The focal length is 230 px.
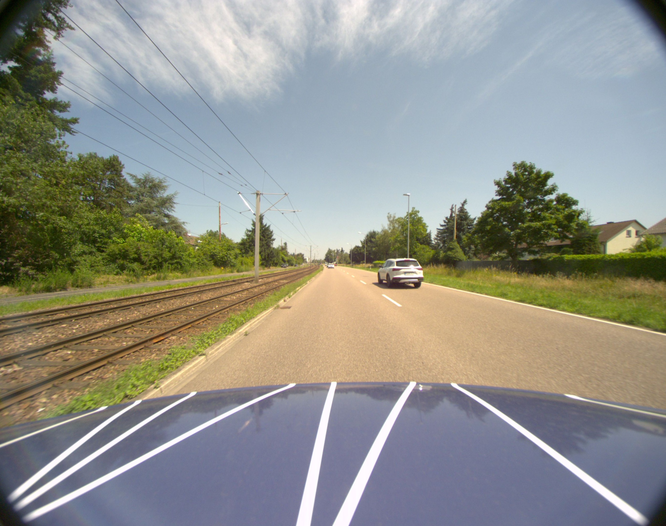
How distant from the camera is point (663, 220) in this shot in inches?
1351

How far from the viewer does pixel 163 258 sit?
23111 mm

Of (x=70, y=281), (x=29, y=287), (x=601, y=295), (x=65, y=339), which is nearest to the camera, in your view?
(x=65, y=339)

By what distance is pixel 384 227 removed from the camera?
2255 inches

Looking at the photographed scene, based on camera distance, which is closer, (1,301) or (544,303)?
(544,303)

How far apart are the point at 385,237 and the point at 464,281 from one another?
126ft

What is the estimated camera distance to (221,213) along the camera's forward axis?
38.4 meters

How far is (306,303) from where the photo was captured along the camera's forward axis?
9.95 metres

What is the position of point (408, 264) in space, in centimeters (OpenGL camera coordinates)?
(373, 4, -1183)

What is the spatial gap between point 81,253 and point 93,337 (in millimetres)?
22663

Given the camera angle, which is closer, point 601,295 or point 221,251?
point 601,295

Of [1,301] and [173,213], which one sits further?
[173,213]

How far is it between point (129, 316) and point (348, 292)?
946cm

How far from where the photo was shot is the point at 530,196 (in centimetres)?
1943

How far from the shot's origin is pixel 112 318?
7.18 metres

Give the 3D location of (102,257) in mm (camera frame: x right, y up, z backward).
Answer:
(-22222, 745, -22429)

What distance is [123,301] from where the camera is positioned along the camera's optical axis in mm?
9564

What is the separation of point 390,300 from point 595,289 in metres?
8.75

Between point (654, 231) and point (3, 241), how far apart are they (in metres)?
65.7

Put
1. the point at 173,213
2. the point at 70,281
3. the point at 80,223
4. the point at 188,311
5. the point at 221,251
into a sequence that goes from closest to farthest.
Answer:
the point at 188,311, the point at 70,281, the point at 80,223, the point at 221,251, the point at 173,213

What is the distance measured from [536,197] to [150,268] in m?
34.7

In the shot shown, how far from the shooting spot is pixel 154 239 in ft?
76.6

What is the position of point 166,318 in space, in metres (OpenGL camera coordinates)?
(-5.17, -1.63, -7.21)
